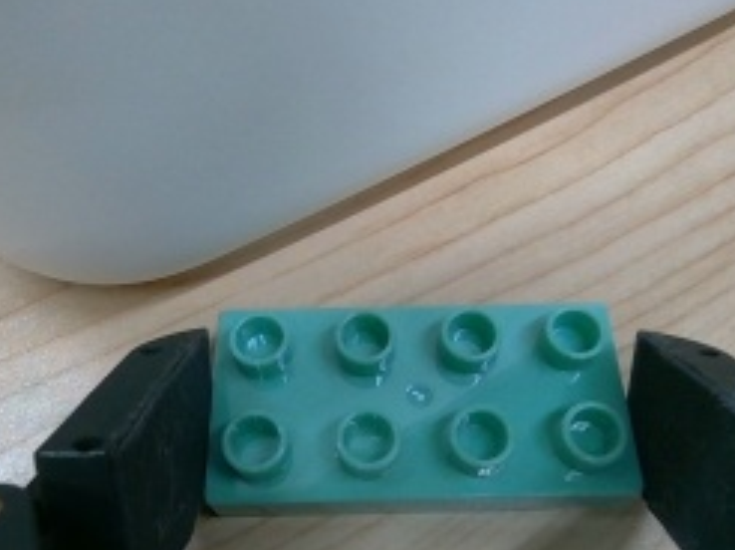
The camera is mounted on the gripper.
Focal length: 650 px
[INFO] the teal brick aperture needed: 1 inch
